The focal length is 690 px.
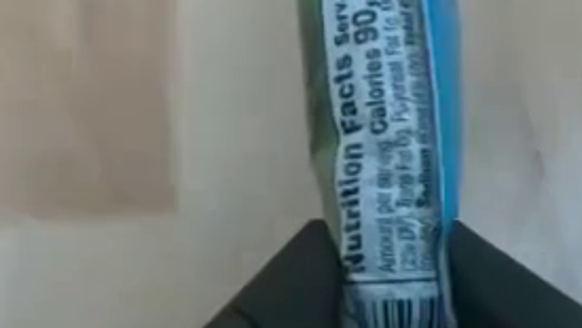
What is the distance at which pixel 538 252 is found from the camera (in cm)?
12.7

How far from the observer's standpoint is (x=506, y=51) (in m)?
0.134

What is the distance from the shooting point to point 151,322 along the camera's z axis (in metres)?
0.132

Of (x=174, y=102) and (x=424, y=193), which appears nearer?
(x=424, y=193)

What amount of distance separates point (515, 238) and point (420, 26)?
0.054 meters

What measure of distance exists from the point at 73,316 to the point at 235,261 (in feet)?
0.108

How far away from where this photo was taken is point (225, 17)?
141mm

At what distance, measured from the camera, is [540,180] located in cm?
12.9

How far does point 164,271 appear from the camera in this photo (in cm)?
13.3

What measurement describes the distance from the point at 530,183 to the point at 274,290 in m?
0.069

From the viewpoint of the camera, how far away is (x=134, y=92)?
0.140m

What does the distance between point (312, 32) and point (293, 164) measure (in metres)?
0.044

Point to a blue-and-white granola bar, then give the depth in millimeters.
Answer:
[386,147], 87 millimeters

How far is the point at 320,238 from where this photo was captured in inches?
3.90

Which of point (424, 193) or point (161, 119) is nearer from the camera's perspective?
point (424, 193)

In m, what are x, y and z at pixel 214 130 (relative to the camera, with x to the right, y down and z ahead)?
(-0.015, -0.007, 0.137)

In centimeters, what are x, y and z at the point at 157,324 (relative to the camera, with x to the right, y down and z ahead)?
(-2.5, 3.0, 13.2)
